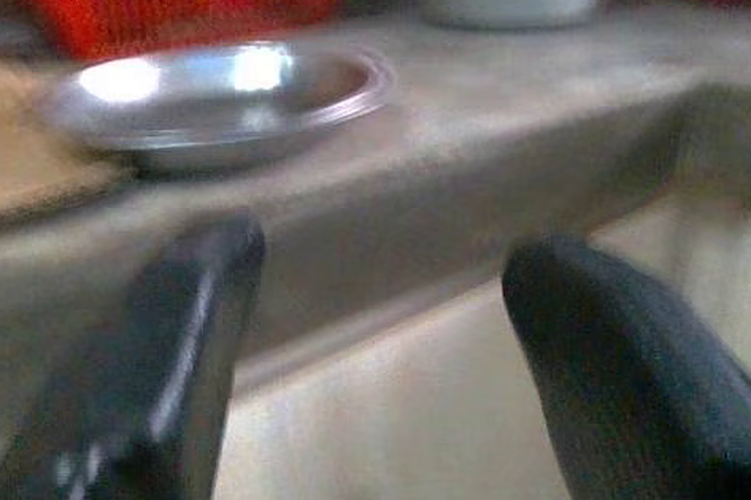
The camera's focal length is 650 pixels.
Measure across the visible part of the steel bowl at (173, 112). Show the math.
Actual size ≈ 15.8 cm
Opposite edges: (50, 126), (389, 89)
Size in pixels = √((389 - 50)² + (126 - 89)²) = 341 px
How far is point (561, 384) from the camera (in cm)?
8.3
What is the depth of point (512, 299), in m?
0.104
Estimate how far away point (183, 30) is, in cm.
57.2
